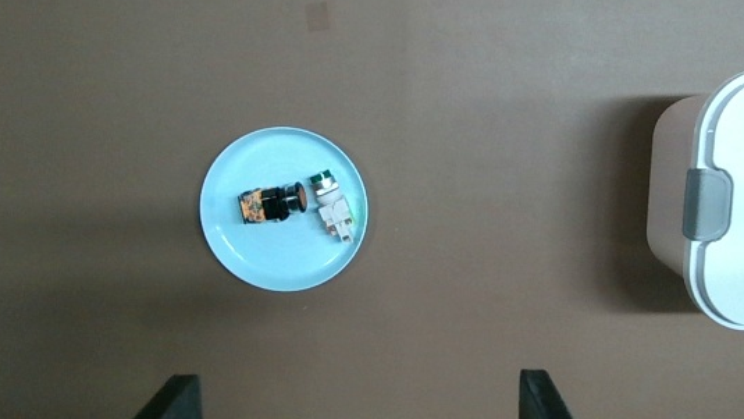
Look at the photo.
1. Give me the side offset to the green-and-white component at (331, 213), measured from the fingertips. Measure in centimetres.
From here, 6.2 centimetres to the left.
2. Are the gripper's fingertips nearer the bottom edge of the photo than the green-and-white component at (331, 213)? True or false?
True.
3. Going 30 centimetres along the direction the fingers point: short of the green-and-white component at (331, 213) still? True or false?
True
